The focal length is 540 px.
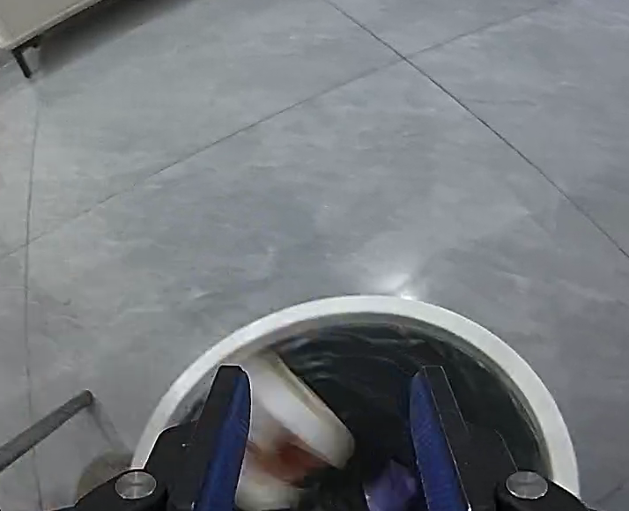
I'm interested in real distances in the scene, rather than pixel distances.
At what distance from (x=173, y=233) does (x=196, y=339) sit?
20.7 centimetres

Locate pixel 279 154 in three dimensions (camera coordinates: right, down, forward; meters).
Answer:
(-0.056, -0.162, 0.865)

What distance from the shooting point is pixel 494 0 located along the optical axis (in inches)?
41.10

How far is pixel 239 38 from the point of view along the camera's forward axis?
3.929ft

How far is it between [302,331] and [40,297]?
25.55 inches

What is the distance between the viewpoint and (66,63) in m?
1.44

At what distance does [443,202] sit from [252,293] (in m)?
0.28

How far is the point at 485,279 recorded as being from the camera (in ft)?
2.02

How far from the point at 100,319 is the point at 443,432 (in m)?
0.73

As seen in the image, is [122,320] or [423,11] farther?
[423,11]

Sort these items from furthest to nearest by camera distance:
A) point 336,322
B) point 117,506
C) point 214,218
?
point 214,218 → point 336,322 → point 117,506

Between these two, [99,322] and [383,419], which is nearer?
[383,419]

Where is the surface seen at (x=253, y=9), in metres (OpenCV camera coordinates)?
(-0.159, -0.627, 1.287)

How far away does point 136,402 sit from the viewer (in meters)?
0.64

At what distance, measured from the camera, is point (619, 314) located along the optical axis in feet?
1.76

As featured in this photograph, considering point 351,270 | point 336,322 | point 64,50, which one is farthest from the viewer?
point 64,50

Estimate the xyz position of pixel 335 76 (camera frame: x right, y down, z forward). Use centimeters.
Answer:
(3.8, -33.4, 97.8)

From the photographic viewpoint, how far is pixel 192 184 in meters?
0.88

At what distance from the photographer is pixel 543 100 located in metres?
0.79

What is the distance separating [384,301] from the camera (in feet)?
1.06

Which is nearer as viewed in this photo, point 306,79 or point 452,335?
point 452,335

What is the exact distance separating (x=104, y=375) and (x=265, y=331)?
0.44m

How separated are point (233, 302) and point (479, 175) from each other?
0.37m
